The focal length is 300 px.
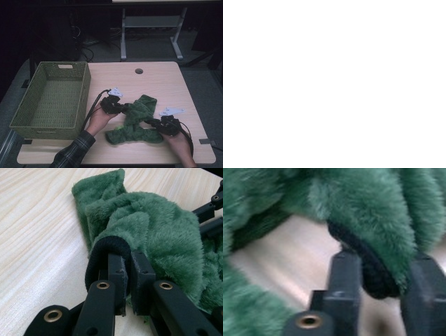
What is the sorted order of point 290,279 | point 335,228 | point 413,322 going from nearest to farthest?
point 413,322 → point 335,228 → point 290,279

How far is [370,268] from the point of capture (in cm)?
9.7

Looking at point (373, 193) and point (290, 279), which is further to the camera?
point (290, 279)

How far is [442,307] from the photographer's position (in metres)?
0.069

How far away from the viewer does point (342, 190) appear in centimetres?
9.8

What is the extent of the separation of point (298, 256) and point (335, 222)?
0.043 m

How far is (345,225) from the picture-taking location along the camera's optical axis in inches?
4.02

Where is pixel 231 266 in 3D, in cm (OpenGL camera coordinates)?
(-4.0, -0.5, -12.0)

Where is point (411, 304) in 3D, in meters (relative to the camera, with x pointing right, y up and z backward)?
(0.022, -0.015, -0.084)

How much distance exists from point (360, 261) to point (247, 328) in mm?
42

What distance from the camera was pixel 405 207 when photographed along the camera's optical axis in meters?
0.096

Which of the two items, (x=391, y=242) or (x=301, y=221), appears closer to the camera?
(x=391, y=242)

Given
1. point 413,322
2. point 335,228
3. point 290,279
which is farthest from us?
point 290,279

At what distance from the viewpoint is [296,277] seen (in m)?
0.137

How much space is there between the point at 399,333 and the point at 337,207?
5.7 cm

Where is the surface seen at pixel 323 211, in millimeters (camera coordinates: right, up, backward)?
(-4, 14, -108)

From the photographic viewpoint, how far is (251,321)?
0.099 m

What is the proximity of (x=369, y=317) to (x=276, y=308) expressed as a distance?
41 millimetres

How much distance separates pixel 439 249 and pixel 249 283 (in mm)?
83

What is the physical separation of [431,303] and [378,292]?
0.095 feet

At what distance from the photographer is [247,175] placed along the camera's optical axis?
4.33 inches

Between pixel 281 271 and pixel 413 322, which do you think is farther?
pixel 281 271

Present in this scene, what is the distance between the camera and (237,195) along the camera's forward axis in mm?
114
